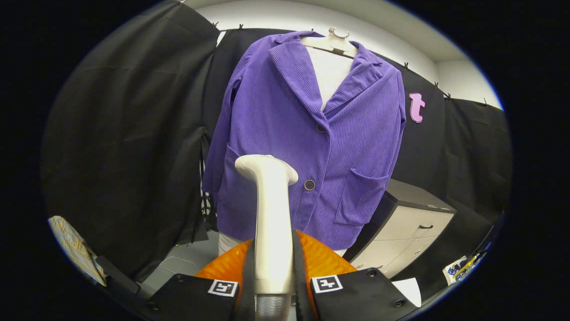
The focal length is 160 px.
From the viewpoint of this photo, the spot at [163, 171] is 0.740 m away.
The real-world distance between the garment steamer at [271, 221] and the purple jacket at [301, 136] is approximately 0.227 m.
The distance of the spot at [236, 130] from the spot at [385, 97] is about 0.359 m.
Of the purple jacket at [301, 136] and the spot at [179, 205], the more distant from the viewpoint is the spot at [179, 205].
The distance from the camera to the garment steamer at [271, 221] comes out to 0.120 m.
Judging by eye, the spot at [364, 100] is 0.310 m from the camera.
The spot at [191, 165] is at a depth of 0.973 m.
